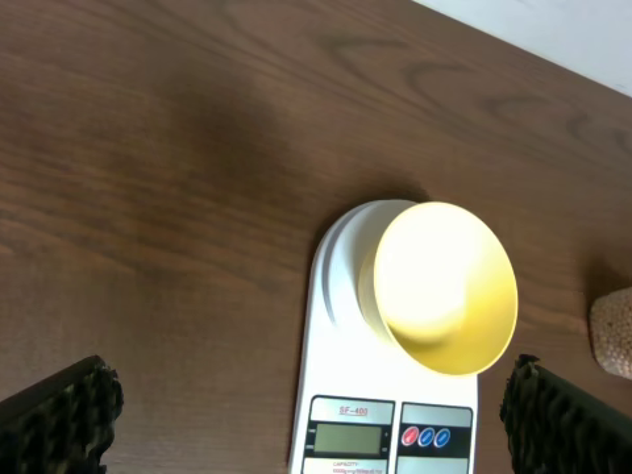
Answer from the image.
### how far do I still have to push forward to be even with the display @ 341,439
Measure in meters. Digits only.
0.13

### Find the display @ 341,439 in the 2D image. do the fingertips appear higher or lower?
higher

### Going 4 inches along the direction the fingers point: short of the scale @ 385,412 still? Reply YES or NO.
YES

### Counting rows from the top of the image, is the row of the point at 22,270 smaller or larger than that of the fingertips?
smaller

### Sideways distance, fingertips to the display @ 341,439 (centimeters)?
right 2

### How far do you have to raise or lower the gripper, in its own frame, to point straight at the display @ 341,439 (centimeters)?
down 19

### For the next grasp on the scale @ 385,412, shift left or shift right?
right

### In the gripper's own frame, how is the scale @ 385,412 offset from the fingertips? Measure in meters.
right 0.05, down 0.18, forward 0.15

